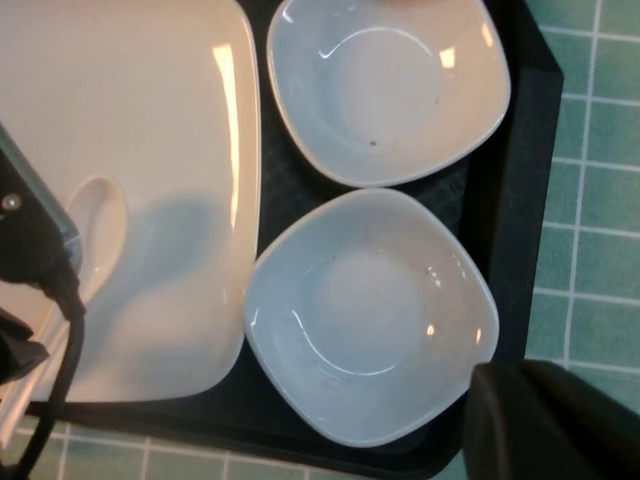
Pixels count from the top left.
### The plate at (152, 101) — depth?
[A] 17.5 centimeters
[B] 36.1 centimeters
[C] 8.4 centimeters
B

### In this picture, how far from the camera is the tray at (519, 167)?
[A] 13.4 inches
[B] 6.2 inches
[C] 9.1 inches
A

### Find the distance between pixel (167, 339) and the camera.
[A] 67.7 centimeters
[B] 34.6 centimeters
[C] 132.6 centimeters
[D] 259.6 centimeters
B

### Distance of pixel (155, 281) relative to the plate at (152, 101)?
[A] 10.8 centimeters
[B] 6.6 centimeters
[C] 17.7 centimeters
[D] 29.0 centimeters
A

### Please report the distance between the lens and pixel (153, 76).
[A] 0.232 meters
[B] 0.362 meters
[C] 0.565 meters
B

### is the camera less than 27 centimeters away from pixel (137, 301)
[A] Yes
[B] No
B

